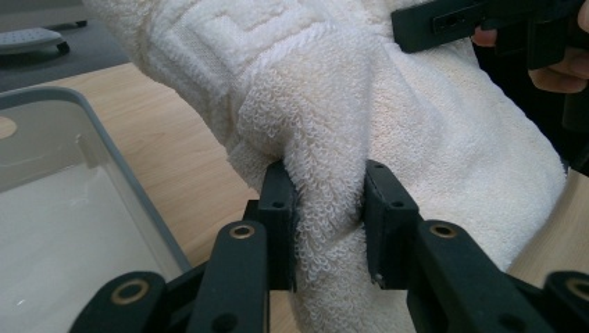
Find the depth of the surface at (125,108).
[A] 0.390 metres
[B] 0.621 metres
[C] 0.991 metres
[D] 1.579 metres
Answer: [A]
Find the depth of the surface at (541,61).
[A] 0.763 metres
[B] 0.164 metres
[C] 1.645 metres
[D] 0.354 metres
Answer: [B]
Find the depth of the surface at (142,117).
[A] 0.381 metres
[B] 0.188 metres
Answer: [A]
Find the depth of the surface at (207,285).
[A] 0.021 metres
[B] 0.033 metres
[C] 0.053 metres
[D] 0.013 metres
Answer: [C]
Find the depth of the surface at (263,40).
[A] 0.092 metres
[B] 0.191 metres
[C] 0.397 metres
[D] 0.823 metres
Answer: [A]
Find the depth of the surface at (335,106).
[A] 0.091 metres
[B] 0.273 metres
[C] 0.189 metres
[D] 0.132 metres
Answer: [A]
